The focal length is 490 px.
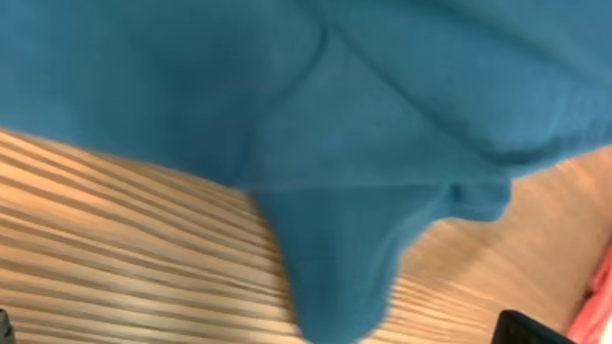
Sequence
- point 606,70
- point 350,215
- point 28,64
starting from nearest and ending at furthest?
point 28,64 → point 350,215 → point 606,70

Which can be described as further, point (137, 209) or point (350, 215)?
point (350, 215)

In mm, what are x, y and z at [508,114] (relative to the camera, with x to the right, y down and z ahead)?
(131, -38, 334)

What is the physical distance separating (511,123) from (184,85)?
0.773 ft

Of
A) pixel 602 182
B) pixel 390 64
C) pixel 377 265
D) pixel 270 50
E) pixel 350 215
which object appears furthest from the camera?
pixel 602 182

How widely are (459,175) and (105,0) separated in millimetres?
240

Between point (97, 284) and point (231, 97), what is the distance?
0.099 meters

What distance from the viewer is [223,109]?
0.687 ft

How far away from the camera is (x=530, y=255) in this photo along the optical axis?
1.449 ft

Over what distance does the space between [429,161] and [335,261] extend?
8.2 centimetres

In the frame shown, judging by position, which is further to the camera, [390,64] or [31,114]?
[390,64]

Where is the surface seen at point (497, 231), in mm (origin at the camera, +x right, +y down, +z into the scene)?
(144, 45, 390)

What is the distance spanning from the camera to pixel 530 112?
1.148ft

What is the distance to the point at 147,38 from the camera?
17.8 centimetres

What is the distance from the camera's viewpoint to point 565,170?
16.38 inches

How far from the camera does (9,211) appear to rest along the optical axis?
0.172 metres

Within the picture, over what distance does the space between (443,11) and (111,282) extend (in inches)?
8.33

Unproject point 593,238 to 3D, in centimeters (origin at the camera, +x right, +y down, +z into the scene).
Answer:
(27.7, 6.4, 50.6)

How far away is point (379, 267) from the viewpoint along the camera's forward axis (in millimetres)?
311

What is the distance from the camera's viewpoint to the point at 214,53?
197 mm

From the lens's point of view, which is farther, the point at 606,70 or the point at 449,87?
the point at 606,70

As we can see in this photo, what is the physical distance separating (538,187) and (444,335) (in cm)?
13.8

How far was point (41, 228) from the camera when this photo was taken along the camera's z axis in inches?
7.13
